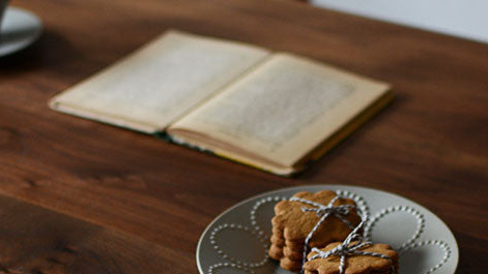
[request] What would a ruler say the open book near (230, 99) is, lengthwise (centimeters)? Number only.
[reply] 31
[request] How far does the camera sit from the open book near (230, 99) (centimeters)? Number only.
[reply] 123
